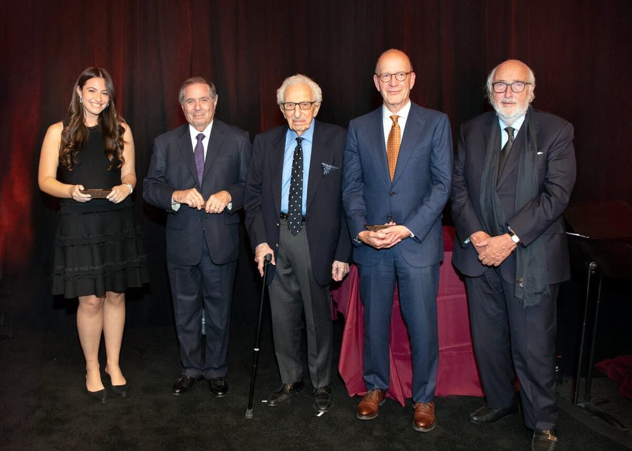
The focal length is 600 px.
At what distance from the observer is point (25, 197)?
4.63 metres

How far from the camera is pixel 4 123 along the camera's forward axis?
455cm

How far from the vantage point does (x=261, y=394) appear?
11.6ft

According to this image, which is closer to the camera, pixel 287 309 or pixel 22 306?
pixel 287 309

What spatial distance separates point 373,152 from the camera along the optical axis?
9.96 feet

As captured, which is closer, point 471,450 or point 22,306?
point 471,450

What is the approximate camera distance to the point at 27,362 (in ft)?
13.6

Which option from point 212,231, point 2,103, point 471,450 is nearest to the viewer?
point 471,450

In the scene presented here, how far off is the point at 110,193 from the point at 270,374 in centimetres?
152

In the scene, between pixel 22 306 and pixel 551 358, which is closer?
pixel 551 358

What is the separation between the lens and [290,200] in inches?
124

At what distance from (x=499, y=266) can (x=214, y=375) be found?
177cm

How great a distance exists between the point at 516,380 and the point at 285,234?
1.61 meters

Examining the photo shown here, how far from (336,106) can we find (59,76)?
2.11 m

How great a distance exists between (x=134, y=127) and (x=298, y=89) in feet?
6.73

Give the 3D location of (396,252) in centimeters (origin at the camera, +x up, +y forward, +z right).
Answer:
(-14, 303, 41)

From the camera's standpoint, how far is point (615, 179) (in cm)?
478

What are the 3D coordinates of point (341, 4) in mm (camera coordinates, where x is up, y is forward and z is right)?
(1701, 4645, 197)

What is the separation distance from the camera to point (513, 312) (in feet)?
9.53

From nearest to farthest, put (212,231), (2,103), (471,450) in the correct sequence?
(471,450), (212,231), (2,103)

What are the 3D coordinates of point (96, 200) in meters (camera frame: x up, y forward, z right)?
(0.14, 3.33, -1.21)

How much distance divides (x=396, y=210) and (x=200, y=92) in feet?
4.16

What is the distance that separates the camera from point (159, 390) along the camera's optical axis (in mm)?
3621
